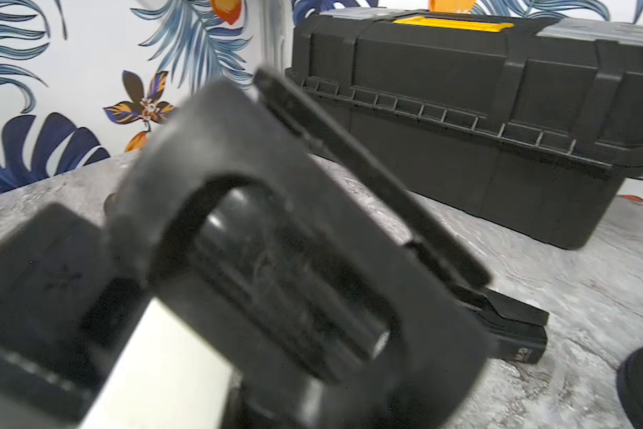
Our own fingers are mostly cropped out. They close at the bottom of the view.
To line the gripper up with the black toolbox at (505, 112), it needs to move 206 millimetres right.
For pointing at the black toolbox at (505, 112), the required shift in the wrist image is up.
Moving straight along its axis, the tool tip reaches the level of the black toolbox at (505, 112) after 292 millimetres.
